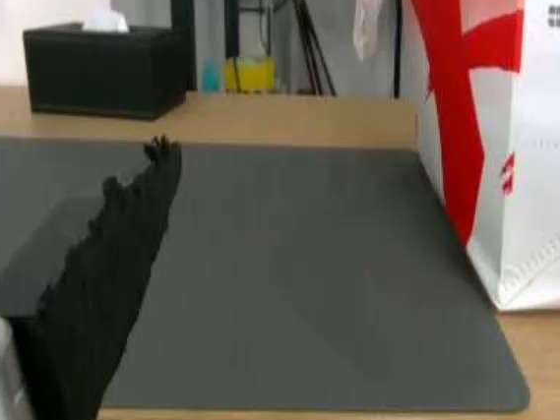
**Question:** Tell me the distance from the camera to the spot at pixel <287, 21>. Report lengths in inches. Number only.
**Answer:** 113.2

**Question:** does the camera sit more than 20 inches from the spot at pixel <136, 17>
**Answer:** yes

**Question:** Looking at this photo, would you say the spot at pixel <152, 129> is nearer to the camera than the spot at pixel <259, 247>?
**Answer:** no

